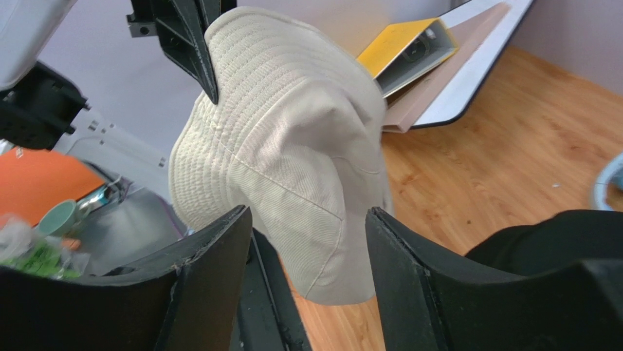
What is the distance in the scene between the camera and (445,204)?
550 millimetres

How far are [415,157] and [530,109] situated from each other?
9.73 inches

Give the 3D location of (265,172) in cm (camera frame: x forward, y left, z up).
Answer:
(19.8, 2.6, 0.1)

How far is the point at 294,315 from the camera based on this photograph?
20.07 inches

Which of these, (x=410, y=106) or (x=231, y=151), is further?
(x=410, y=106)

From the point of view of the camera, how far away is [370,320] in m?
0.469

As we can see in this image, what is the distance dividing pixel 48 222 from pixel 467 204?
0.927m

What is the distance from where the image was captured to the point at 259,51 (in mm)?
190

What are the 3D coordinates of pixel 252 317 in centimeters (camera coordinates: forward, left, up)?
(52.4, 9.2, -23.9)

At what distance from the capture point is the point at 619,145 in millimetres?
523

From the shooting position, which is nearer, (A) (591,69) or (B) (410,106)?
(B) (410,106)

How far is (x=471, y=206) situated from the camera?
533 mm

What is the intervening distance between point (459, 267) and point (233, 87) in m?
0.158

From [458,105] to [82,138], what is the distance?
0.540 meters

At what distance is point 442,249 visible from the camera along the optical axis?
92mm

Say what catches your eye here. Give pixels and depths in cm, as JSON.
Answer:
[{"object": "beige hat", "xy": [292, 146], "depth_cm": 19.6}]

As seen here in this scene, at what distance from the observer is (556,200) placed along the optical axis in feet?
1.633

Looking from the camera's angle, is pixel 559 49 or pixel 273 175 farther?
pixel 559 49
